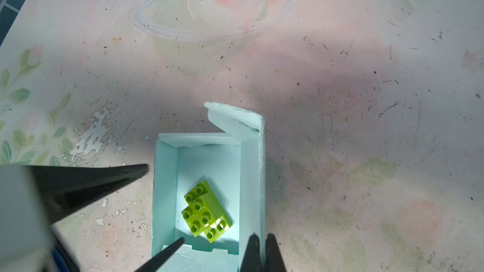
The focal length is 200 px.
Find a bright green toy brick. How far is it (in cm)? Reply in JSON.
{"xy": [205, 216], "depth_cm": 23.1}
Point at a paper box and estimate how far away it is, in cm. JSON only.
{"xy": [223, 157], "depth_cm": 26.5}
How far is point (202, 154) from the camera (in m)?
0.272
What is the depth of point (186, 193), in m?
0.268
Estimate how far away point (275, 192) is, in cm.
25.6
